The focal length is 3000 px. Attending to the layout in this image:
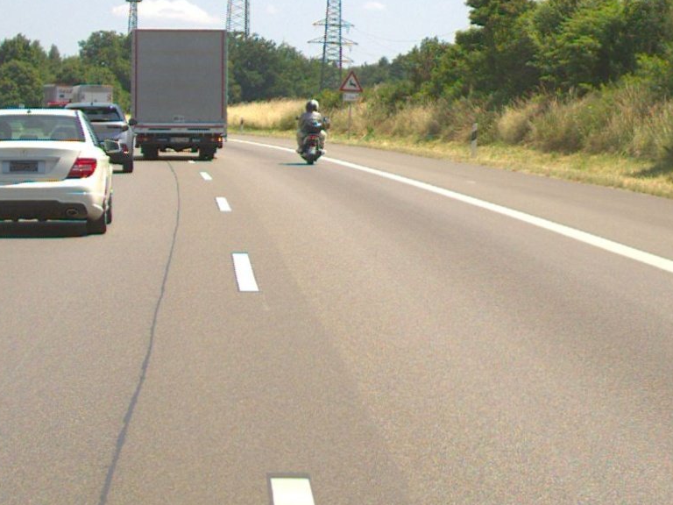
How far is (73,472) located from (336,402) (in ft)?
10.4

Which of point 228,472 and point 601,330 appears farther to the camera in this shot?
point 601,330

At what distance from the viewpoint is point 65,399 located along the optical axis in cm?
1530

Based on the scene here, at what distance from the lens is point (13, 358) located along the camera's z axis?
58.5ft

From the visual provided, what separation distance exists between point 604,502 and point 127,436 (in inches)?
112

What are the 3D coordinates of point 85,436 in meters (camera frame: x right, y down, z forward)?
(-1.15, 0.84, 13.88)

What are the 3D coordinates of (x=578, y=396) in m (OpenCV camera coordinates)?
(1.27, 0.75, 15.81)

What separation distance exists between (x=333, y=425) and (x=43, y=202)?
17.7 m

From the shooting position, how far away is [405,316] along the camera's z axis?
70.4ft

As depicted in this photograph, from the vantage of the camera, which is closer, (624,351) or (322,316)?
(624,351)

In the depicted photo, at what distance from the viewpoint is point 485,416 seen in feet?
48.7

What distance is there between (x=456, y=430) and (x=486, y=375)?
2898mm

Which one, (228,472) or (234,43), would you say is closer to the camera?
(228,472)

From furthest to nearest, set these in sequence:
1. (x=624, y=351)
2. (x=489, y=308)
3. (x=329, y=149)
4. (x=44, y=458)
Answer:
(x=329, y=149), (x=489, y=308), (x=624, y=351), (x=44, y=458)

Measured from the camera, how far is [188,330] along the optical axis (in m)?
19.8

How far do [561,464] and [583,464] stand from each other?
0.32 feet

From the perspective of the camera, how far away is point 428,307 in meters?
22.6

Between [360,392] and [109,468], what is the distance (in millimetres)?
3650

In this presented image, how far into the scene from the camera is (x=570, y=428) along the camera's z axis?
562 inches

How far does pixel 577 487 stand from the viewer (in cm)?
1213

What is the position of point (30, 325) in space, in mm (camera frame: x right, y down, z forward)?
(-2073, 490, 20368)

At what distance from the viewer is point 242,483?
12028mm

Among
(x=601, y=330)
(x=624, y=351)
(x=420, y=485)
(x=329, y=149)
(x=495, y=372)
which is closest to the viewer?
(x=420, y=485)
